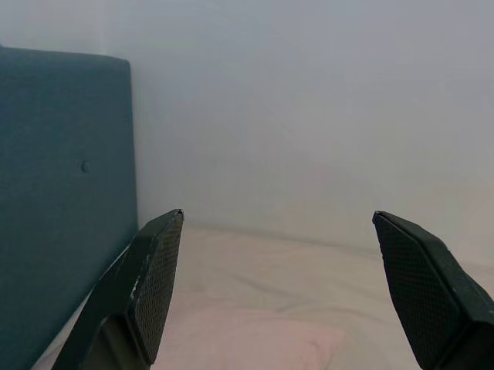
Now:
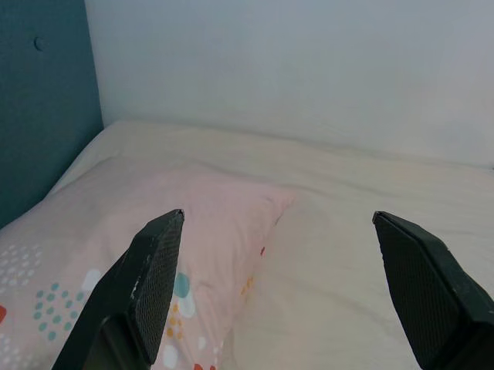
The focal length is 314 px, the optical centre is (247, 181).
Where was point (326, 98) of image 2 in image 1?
[370, 204]
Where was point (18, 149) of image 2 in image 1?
[49, 273]
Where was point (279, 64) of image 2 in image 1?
[318, 171]
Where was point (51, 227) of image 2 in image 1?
out of view
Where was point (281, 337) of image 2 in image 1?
out of view
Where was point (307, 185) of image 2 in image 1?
[356, 307]
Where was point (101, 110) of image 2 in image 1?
[138, 216]
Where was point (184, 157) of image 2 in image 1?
[219, 270]
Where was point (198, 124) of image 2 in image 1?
[234, 230]
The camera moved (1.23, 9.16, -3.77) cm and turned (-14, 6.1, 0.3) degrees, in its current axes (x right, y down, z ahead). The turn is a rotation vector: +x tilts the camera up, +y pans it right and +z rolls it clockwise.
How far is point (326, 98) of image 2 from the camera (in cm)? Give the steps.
Match in image 1: (370, 204)
Lens distortion: small
With the camera's turn undone = (370, 204) rotated by (14, -6.1, -0.3) degrees = (334, 127)
Parallax in y = 127 − 98 = 29 px
Pixels from centre = 127 − 181 = -54 px
Depth = (focal length × move down − pixels from centre × move ahead) ÷ parallax = (314 × 9.16 − (-54) × (-3.77)) ÷ 29 = (2876.24 − 203.58) ÷ 29 = 2672.66 ÷ 29 = 92.2 cm
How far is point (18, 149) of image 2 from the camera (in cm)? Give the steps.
Match in image 1: (49, 273)
Lens distortion: small
With the camera's turn undone = (49, 273) rotated by (14, -6.1, -0.3) degrees = (9, 199)
Parallax in y = 199 − 149 = 50 px
Pixels from centre = 199 − 181 = 18 px
Depth = (focal length × move down − pixels from centre × move ahead) ÷ parallax = (314 × 9.16 − 18 × (-3.77)) ÷ 50 = (2876.24 − (-67.86)) ÷ 50 = 2944.1 ÷ 50 = 58.9 cm
